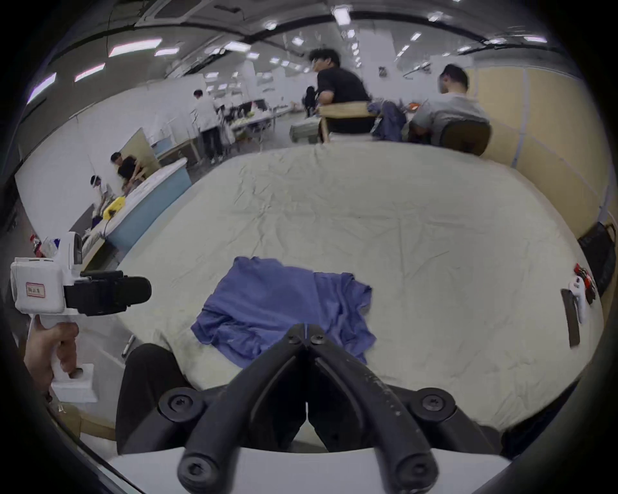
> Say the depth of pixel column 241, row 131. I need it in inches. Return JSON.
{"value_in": 181.5}
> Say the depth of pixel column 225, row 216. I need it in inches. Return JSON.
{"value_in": 21.4}
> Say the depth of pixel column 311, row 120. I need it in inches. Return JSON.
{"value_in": 73.7}
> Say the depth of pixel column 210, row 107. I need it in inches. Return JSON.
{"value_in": 153.2}
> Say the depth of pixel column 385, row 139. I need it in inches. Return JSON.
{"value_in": 38.3}
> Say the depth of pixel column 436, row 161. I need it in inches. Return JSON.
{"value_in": 23.9}
